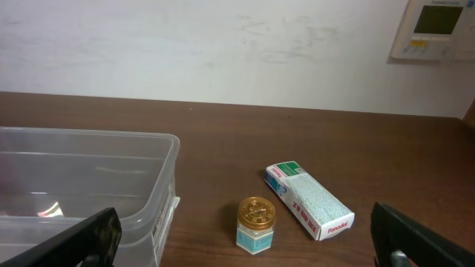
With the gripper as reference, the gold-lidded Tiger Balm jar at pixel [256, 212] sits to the right.
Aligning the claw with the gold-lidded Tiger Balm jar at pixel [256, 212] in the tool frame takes 0.8 inches right and 4.3 inches down.
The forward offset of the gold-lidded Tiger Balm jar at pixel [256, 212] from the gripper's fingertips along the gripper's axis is 4.8 inches.
